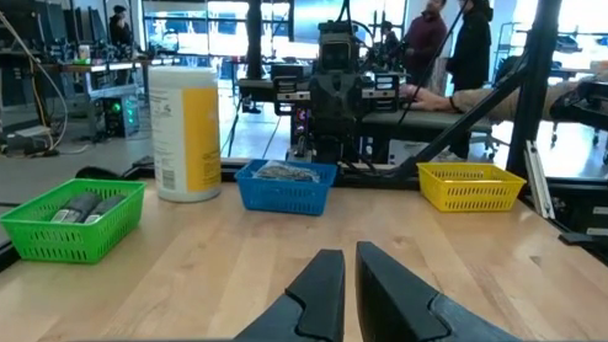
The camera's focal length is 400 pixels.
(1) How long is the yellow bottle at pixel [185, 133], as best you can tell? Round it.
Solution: 21 centimetres
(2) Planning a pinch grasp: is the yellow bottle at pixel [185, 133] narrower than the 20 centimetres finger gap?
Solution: yes
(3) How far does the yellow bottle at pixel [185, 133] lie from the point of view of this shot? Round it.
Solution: 60 centimetres
